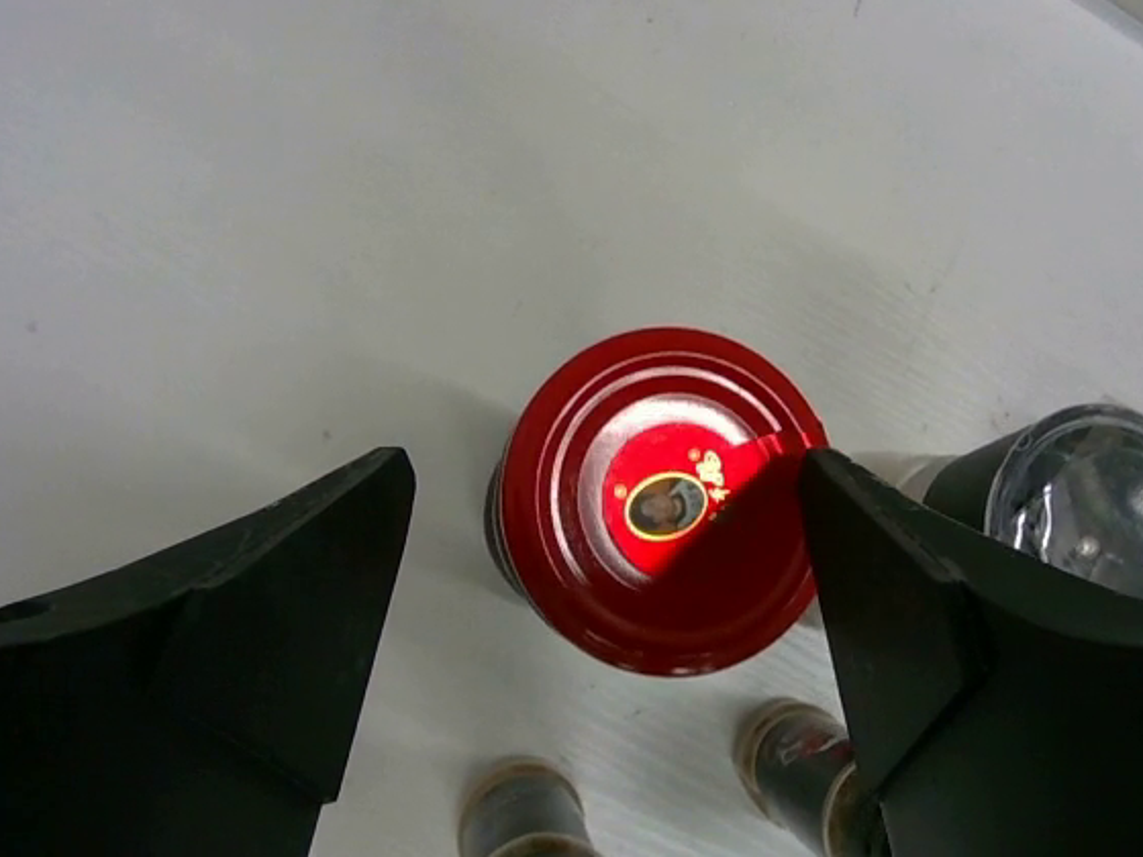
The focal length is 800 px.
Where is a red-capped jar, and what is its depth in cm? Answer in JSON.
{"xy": [639, 515], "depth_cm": 14.4}
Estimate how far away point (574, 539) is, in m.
0.140
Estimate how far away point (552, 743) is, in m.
0.262
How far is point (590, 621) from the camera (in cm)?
14.0
